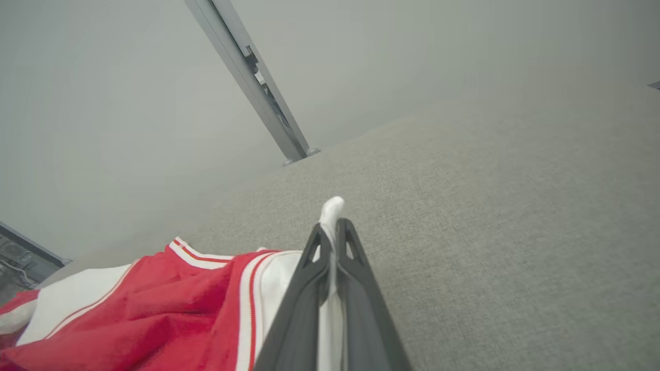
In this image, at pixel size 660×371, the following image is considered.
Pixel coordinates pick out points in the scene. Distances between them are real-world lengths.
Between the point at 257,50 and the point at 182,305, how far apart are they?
1.647 ft

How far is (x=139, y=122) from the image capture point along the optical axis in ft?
1.90

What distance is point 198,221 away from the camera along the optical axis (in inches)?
13.63

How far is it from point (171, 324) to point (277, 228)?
0.385 ft

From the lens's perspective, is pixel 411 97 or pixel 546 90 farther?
pixel 411 97

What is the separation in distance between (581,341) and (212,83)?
648 millimetres

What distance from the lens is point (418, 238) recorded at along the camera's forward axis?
0.594 feet

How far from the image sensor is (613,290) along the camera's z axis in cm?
11.6

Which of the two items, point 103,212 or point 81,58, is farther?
point 103,212

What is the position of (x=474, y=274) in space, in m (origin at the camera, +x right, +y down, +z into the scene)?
(0.085, 0.040, 0.148)

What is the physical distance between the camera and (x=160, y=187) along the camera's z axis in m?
0.70

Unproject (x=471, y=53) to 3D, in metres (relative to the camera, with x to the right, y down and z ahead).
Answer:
(0.288, -0.315, 0.509)

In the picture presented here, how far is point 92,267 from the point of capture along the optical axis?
39.2cm

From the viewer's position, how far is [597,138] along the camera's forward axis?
17.9cm

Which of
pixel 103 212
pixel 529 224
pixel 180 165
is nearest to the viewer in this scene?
pixel 529 224

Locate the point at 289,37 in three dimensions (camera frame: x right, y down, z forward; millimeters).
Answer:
(-79, -333, 491)

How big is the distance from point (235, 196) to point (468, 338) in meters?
0.32

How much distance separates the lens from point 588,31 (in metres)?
0.47

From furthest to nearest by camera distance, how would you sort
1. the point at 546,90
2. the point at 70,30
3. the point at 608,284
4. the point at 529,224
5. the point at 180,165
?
the point at 180,165, the point at 70,30, the point at 546,90, the point at 529,224, the point at 608,284

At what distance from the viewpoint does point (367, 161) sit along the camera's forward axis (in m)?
0.28

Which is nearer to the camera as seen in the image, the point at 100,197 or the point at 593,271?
the point at 593,271

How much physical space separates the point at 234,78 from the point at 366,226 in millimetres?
493

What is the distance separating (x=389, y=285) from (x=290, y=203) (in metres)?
0.15
